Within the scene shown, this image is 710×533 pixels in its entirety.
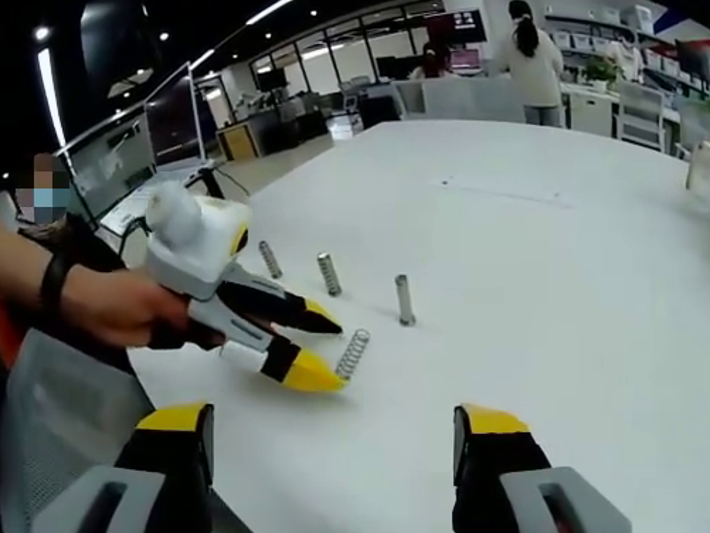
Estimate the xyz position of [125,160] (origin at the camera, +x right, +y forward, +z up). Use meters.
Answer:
(-4.223, 4.142, 2.063)

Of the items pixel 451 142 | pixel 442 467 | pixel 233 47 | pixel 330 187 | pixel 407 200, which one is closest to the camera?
pixel 442 467

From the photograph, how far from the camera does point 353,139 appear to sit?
101.9 cm

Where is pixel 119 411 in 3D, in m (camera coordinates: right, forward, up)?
(-0.278, 0.244, -0.173)

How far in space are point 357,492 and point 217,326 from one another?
16.4 centimetres

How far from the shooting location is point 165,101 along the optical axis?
554 mm

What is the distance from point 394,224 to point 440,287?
0.540 ft

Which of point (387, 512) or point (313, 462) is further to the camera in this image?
point (313, 462)

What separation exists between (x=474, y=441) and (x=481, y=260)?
1.046 ft

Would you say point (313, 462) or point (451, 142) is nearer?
point (313, 462)

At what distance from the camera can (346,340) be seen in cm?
30.3

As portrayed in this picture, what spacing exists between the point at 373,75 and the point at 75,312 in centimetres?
626.7

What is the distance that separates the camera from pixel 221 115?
493.6 cm

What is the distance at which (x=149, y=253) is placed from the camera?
183 mm

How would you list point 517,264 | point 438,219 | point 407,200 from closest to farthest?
1. point 517,264
2. point 438,219
3. point 407,200

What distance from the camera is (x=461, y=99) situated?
1.113 meters

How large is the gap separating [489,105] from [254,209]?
1.089 metres

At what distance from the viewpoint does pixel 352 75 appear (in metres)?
5.135

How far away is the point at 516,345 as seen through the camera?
24.7cm

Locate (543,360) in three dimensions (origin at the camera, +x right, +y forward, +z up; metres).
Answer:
(0.174, 0.224, -0.082)

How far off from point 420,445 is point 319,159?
855 mm

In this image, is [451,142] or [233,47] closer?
[451,142]

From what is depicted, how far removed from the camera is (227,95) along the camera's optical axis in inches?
190.62
